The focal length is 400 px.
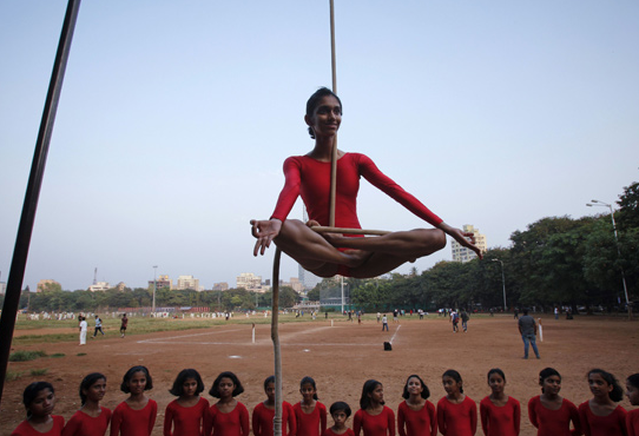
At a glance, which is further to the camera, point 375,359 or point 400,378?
point 375,359

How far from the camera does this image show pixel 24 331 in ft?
115

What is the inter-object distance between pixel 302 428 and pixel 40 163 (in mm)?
3719

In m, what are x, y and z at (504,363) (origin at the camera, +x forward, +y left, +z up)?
(12.88, -6.05, -4.77)

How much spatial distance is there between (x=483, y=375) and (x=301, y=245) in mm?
10848

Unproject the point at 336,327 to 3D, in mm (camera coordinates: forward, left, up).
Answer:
(35986, -1577, -9867)

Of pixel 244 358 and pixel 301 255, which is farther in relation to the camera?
pixel 244 358

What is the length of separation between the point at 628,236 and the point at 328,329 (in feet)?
84.1

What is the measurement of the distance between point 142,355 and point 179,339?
7450 mm

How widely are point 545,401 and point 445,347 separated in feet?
48.5

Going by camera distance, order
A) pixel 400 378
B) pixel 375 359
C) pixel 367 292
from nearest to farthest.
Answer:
1. pixel 400 378
2. pixel 375 359
3. pixel 367 292

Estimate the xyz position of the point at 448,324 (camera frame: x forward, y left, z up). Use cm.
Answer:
(3555, -1165, -961)

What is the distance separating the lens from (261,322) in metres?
50.2

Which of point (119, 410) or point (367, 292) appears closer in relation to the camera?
point (119, 410)

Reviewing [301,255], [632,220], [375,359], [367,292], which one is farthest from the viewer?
[367,292]

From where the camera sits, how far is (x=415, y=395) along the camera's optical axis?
4.43m

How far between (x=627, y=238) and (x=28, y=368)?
128 feet

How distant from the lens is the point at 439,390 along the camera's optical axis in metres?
9.33

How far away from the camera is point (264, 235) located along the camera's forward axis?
1.92 m

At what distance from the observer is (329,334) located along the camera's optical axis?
27385 millimetres

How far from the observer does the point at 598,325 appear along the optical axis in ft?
89.4

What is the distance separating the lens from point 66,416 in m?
7.96

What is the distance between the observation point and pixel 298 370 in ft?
41.1
